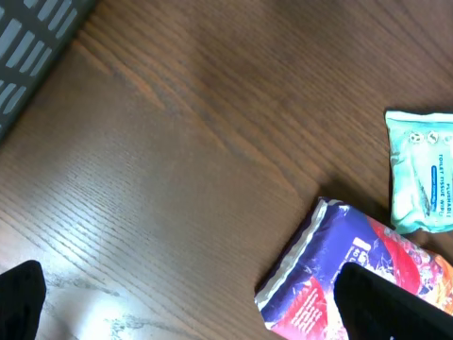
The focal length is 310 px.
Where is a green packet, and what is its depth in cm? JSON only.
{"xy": [432, 138], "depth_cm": 29.1}
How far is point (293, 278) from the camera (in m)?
0.278
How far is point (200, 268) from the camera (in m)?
0.316
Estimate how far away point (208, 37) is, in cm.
29.6
